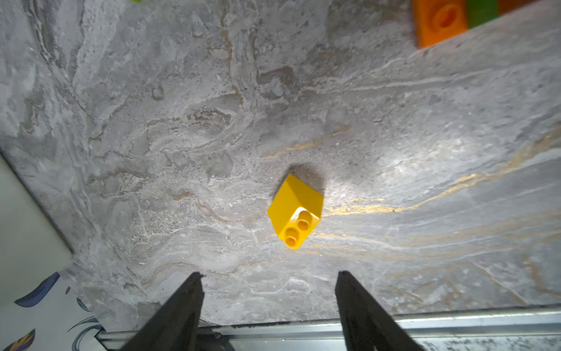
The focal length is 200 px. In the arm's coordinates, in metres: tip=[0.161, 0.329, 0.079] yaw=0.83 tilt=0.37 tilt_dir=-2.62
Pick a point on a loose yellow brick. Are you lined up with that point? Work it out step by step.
Loose yellow brick: at (296, 211)
Where the gripper would land: (294, 231)
Offset right in the picture ≈ 0.001 m
Offset up in the picture ≈ 0.014 m
Picture right, in the arm's axes = (cos(yaw), sin(yaw)) = (cos(0.83), sin(0.83)) = (0.675, 0.738)
Picture up, in the arm's axes = (-sin(yaw), cos(yaw)) = (-0.738, 0.675)
Move = offset right * picture right + offset up * picture up = 0.001 * (0.675, 0.738) + 0.014 * (-0.738, 0.675) = (-0.010, 0.010) m
Goal = tip + move = (0.161, 0.329) + (-0.010, 0.010) = (0.151, 0.339) m
Distance to move = sqrt((-0.010)^2 + 0.010^2) = 0.014 m
Lined up (within 0.02 m)? 0.014 < 0.02, so yes
